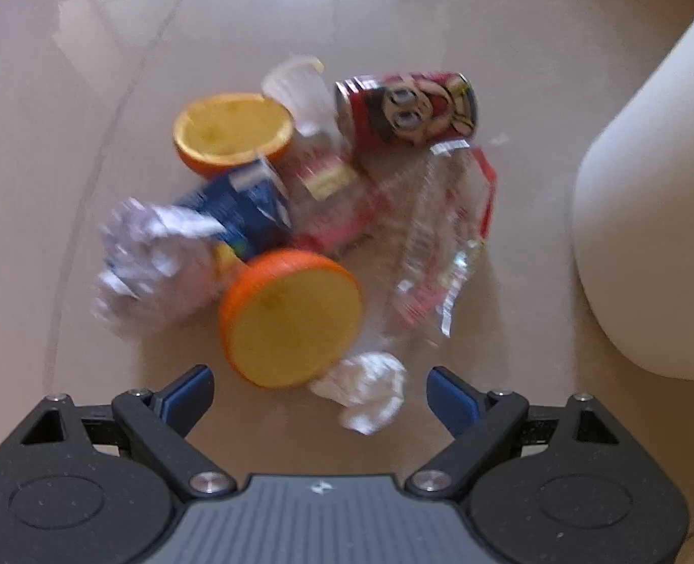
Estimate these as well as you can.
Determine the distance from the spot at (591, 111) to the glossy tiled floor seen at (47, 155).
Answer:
Looks like 51.9 centimetres.
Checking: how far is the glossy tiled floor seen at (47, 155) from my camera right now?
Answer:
Somewhere near 25.4 centimetres.
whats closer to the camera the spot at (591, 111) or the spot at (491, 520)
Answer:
It's the spot at (491, 520).
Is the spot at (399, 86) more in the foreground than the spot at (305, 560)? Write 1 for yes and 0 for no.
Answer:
0
